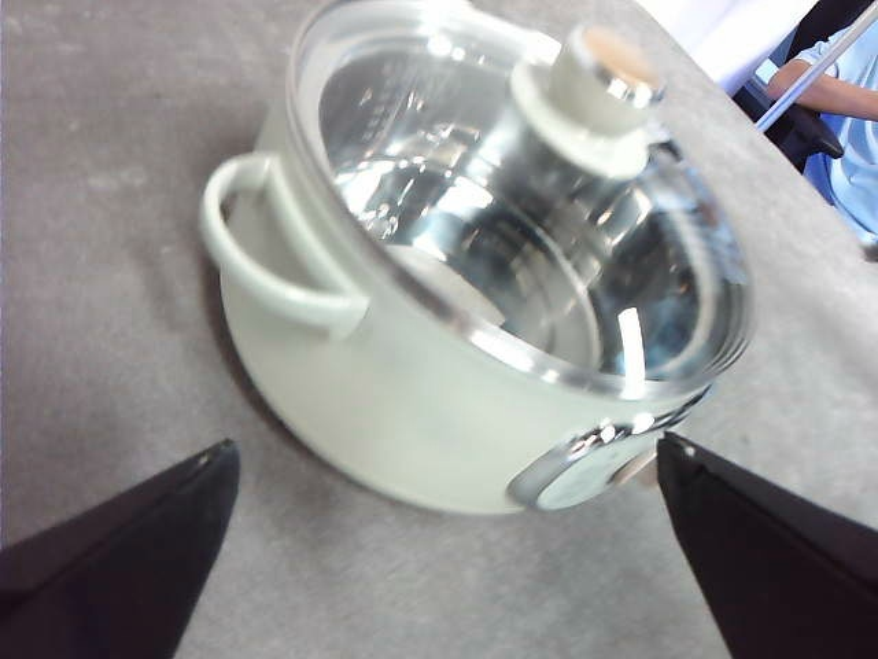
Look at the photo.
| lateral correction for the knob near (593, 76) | right |
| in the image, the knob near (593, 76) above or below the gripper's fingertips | above |
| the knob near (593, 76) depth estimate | 0.24 m |
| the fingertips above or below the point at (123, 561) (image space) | above |
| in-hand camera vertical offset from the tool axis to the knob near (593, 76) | up: 0.08 m |
